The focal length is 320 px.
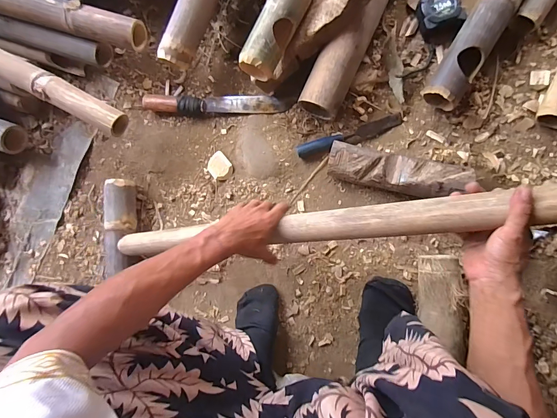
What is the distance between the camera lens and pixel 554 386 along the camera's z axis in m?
0.551

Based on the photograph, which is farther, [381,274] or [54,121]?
[54,121]

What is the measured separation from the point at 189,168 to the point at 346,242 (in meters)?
0.393

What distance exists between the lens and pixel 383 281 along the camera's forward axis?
2.006ft

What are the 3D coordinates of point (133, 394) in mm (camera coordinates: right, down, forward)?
(-180, 230, 404)

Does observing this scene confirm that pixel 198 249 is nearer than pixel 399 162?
Yes

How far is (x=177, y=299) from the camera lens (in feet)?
2.358

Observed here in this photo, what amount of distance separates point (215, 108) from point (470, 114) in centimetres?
53.5

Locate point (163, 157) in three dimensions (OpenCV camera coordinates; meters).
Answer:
(-0.264, -0.119, 0.744)

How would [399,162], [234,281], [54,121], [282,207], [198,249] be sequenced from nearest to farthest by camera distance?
[198,249] < [282,207] < [399,162] < [234,281] < [54,121]

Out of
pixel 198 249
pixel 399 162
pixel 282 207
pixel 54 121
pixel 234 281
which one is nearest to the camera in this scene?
pixel 198 249

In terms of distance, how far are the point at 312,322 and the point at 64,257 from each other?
23.88 inches

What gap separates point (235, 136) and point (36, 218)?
1.699 feet

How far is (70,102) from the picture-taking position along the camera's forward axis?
0.627 meters

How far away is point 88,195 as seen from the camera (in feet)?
2.558

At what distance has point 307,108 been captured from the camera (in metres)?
0.678

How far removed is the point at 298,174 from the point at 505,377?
18.97 inches

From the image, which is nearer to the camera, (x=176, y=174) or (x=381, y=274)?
(x=381, y=274)

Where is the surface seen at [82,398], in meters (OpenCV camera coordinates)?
(-0.166, 0.161, 0.279)

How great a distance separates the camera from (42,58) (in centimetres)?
75.3

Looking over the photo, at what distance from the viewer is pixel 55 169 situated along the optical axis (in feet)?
2.597

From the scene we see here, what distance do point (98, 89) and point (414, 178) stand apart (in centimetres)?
75.1

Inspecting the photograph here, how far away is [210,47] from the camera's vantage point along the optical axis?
74.4 centimetres
